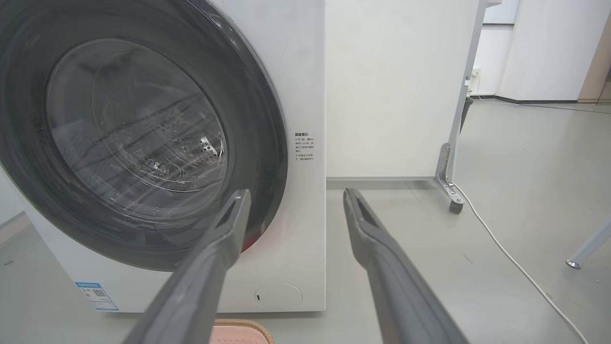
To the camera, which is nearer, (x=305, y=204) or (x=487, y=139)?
(x=305, y=204)

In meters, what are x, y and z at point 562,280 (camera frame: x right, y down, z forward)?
(0.750, 0.313, 0.631)

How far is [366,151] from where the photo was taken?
3.393ft

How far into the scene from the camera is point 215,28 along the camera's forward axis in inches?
12.08

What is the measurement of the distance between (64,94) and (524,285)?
3.712ft

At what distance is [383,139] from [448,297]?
2.059ft

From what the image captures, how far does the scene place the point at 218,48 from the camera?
316 mm

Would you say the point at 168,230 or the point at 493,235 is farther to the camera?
the point at 493,235

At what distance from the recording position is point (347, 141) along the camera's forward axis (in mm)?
1014

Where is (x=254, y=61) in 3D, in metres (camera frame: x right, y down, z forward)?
(-0.068, -0.146, 0.323)

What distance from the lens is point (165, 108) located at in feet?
1.362

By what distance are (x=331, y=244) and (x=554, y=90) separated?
3.505m

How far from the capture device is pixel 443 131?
101.1cm

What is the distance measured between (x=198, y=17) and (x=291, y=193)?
0.288m

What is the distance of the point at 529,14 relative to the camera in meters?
2.707

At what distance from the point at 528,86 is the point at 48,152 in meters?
4.152

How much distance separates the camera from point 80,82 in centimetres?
37.2

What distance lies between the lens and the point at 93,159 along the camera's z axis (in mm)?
434

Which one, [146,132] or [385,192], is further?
[385,192]

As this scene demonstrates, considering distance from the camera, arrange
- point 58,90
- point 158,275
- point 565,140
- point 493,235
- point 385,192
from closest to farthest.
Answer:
point 58,90
point 158,275
point 493,235
point 385,192
point 565,140

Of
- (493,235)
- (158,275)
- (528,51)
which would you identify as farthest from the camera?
(528,51)

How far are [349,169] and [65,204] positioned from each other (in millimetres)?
916

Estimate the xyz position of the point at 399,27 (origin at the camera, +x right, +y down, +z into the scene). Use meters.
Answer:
(0.324, -0.497, 0.844)
